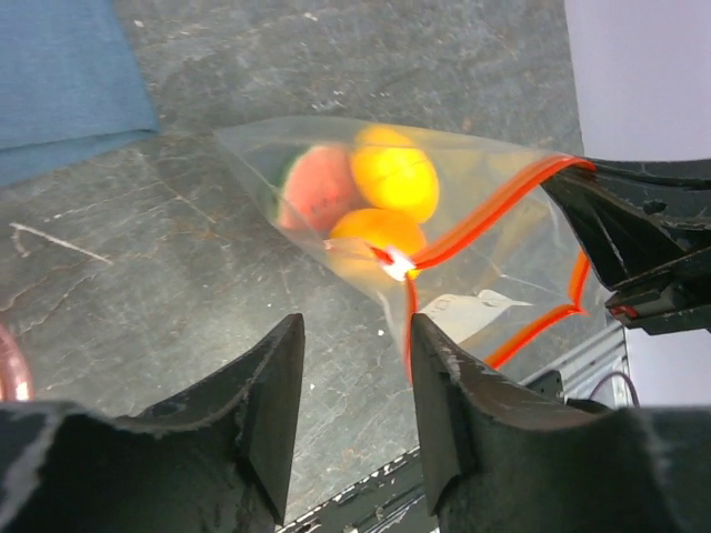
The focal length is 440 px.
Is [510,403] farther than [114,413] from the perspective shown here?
No

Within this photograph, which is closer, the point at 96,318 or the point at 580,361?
the point at 96,318

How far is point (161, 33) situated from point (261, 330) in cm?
27.1

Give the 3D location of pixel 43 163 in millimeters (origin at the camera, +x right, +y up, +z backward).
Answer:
(-231, 74, -311)

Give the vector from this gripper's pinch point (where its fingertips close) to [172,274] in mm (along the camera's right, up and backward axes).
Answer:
(-159, 11, -218)

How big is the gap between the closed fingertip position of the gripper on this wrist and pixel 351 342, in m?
0.323

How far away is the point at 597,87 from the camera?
2.287 feet

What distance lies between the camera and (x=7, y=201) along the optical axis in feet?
1.004

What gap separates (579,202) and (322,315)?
0.282 m

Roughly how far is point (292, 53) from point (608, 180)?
1.092ft

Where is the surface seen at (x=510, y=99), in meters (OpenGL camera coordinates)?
(0.208, 0.233, -0.605)

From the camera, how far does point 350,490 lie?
46.6 cm

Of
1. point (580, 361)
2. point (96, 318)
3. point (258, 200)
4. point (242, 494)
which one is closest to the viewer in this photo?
point (242, 494)

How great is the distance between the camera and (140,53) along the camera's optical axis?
352 mm

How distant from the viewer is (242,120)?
1.308 ft

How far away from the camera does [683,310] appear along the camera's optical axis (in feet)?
0.621

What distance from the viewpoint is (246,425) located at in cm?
7.5

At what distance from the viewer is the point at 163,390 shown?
1.196ft

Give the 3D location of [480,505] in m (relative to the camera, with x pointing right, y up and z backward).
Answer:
(0.019, -0.038, -0.068)

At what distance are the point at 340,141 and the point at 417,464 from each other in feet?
1.257

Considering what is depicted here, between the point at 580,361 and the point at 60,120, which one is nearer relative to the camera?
the point at 60,120

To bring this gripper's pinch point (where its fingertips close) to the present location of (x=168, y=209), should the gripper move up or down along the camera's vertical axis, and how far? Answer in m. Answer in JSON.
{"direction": "up", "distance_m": 0.067}

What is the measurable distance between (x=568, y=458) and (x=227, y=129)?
0.402 metres

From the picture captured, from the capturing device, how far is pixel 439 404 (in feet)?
0.315

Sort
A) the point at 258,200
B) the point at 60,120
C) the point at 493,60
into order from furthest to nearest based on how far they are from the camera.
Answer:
1. the point at 493,60
2. the point at 258,200
3. the point at 60,120

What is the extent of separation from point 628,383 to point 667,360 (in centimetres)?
8.4

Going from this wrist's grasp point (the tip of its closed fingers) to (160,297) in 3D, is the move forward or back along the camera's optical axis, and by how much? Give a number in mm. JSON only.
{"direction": "forward", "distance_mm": 213}
